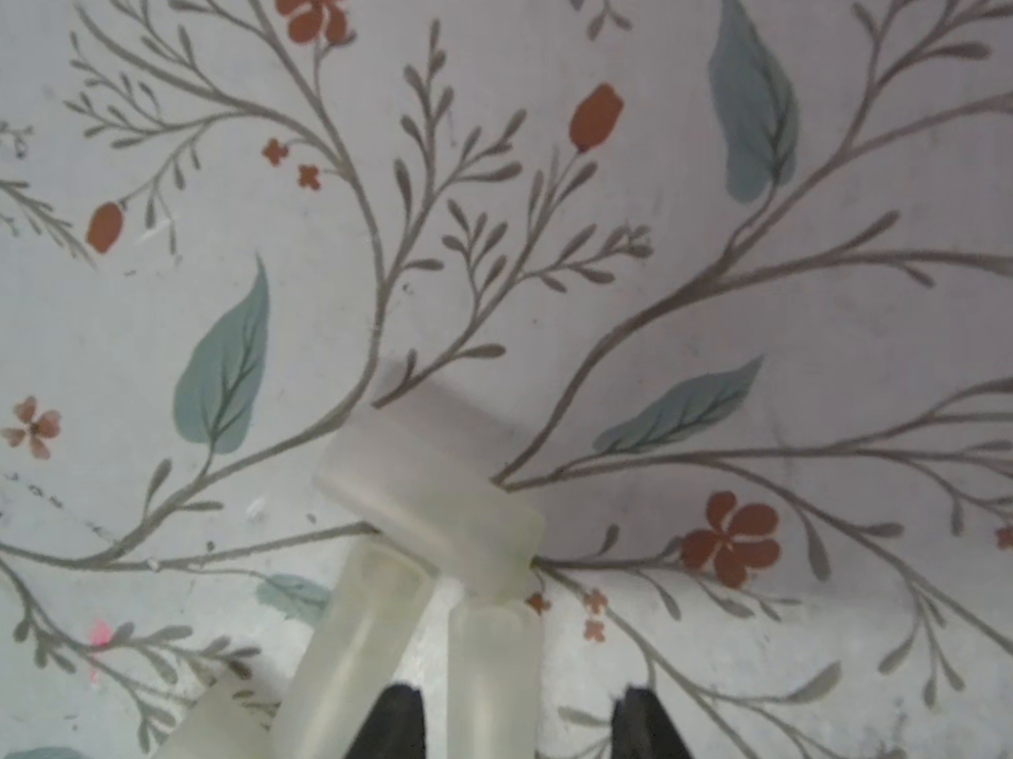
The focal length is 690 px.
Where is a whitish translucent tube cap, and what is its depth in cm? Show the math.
Position in the image: (385, 474)
Opposite edges: (335, 442), (528, 564)
Size in pixels = sqrt((528 - 335)^2 + (564 - 442)^2) = 228 px
True size: about 3.8 cm
Depth = focal length * true size / size in pixels = 690 * 3.8 / 228 = 11.5 cm
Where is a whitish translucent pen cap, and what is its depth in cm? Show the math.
Position in the image: (495, 627)
Opposite edges: (446, 727), (535, 732)
Size in pixels = sqrt((535 - 446)^2 + (732 - 727)^2) = 89 px
True size: about 1.6 cm
Depth = focal length * true size / size in pixels = 690 * 1.6 / 89 = 12.4 cm
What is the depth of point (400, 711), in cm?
8.6
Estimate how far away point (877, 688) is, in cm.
11.8
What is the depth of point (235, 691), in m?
0.130
